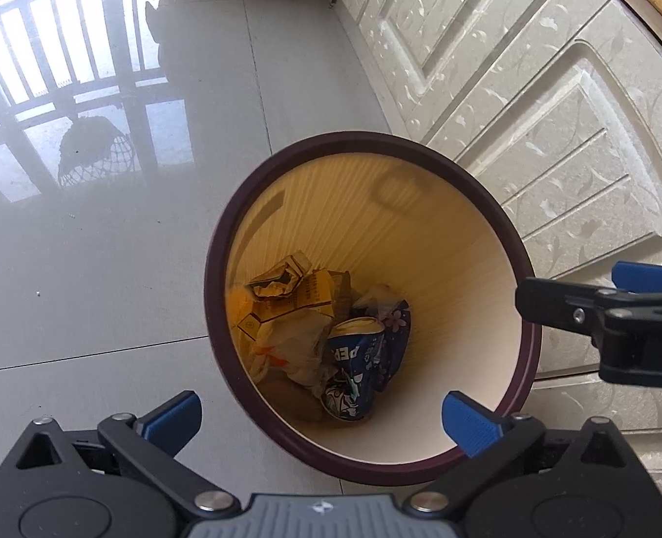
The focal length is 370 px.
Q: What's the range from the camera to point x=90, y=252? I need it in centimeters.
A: 42.1
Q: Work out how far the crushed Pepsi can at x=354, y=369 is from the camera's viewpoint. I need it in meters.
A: 0.341
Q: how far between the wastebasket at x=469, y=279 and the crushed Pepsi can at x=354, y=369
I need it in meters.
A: 0.138
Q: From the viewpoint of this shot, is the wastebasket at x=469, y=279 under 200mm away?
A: No.
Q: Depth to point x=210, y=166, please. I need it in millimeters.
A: 512
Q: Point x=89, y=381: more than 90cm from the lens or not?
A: No.
